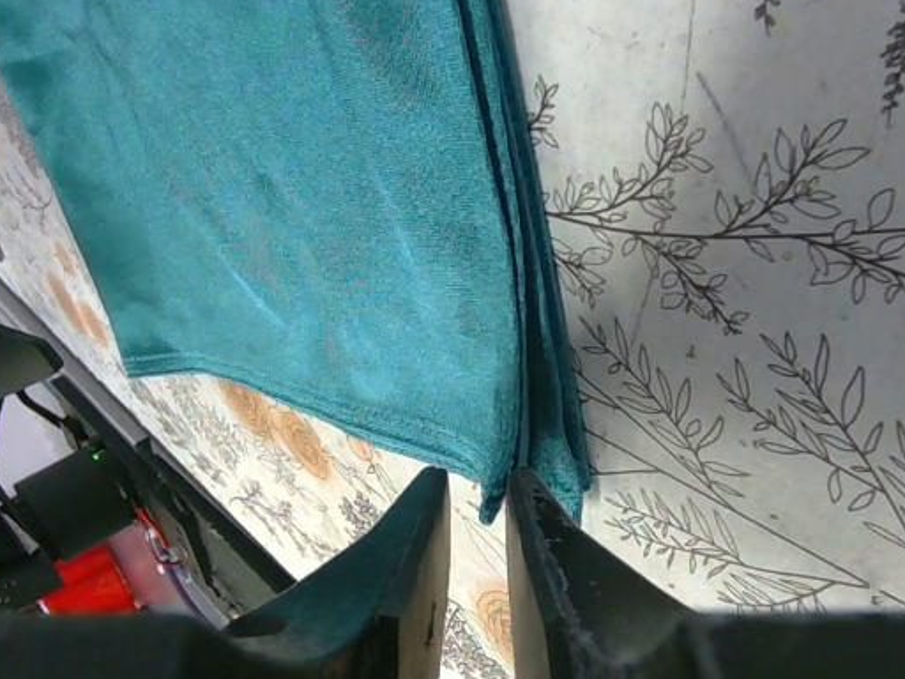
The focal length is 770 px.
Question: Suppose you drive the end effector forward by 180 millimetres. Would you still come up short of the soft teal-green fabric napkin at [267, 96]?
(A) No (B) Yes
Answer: A

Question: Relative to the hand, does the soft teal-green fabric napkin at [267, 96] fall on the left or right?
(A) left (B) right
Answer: A

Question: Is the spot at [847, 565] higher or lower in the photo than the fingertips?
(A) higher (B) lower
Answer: B

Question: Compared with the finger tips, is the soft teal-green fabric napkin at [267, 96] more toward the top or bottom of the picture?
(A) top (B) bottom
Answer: A

